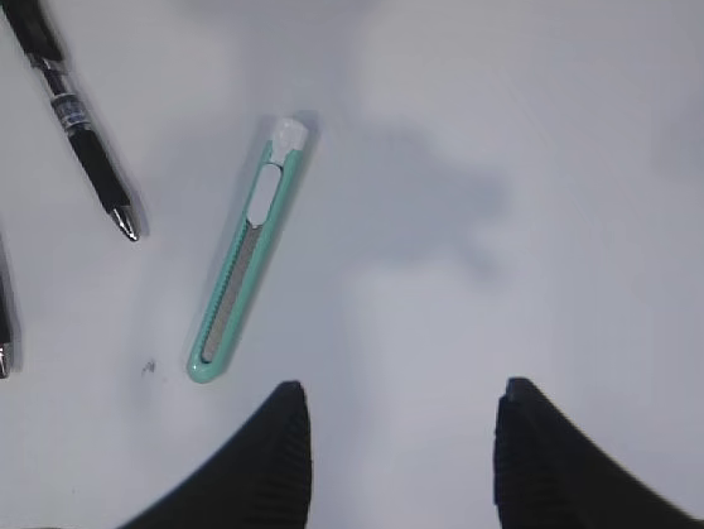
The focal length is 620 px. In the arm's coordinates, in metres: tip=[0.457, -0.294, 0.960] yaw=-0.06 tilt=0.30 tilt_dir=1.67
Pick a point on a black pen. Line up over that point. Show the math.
Black pen: pixel (27, 32)
Spot straight below the gripper: (412, 273)
Error right in the picture: about -0.174 m
Error up in the picture: about 0.111 m
Picture right, in the arm's axes = (cos(yaw), sin(yaw)) = (cos(-0.06), sin(-0.06)) = (0.998, -0.060)
Picture up, in the arm's axes = (-sin(yaw), cos(yaw)) = (0.060, 0.998)
Move = error right * picture right + error up * picture up = -0.174 * (0.998, -0.060) + 0.111 * (0.060, 0.998) = (-0.167, 0.121) m
New position = tip + move = (0.457, -0.294) + (-0.167, 0.121) = (0.290, -0.173) m
Distance to move = sqrt((-0.167)^2 + 0.121^2) = 0.206 m
Already lined up (within 0.02 m)? 0.206 >= 0.02, so no
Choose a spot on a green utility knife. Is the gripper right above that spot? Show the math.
Green utility knife: pixel (273, 181)
Spot straight below the gripper: (412, 273)
Error right in the picture: about -0.063 m
Error up in the picture: about 0.043 m
Picture right, in the arm's axes = (cos(yaw), sin(yaw)) = (cos(-0.06), sin(-0.06)) = (0.998, -0.060)
Picture up, in the arm's axes = (-sin(yaw), cos(yaw)) = (0.060, 0.998)
Move = error right * picture right + error up * picture up = -0.063 * (0.998, -0.060) + 0.043 * (0.060, 0.998) = (-0.060, 0.047) m
New position = tip + move = (0.457, -0.294) + (-0.060, 0.047) = (0.397, -0.247) m
Distance to move = sqrt((-0.060)^2 + 0.047^2) = 0.076 m
Lined up (within 0.02 m)? 0.076 >= 0.02, so no
